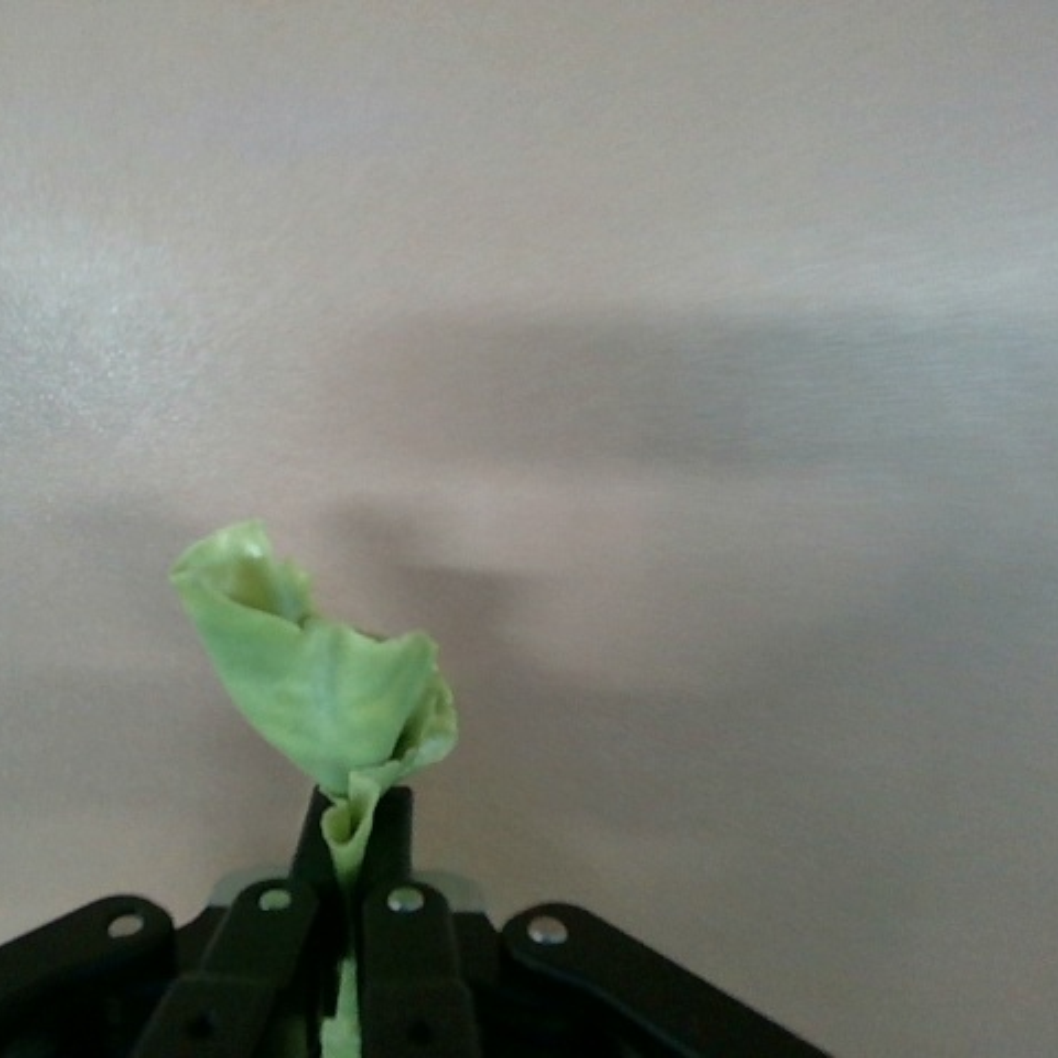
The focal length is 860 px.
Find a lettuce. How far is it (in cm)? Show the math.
Location: (318, 688)
Opposite edges: (255, 727), (415, 633)
Apparent size = sqrt((415 - 255)**2 + (727 - 633)**2) = 186 px
Real size ~ 3.1 cm
Distance = focal length * real size / apparent size = 860 * 3.1 / 186 = 14.3 cm
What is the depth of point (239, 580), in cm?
13.5
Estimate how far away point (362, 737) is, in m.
0.136
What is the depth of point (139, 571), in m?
0.190
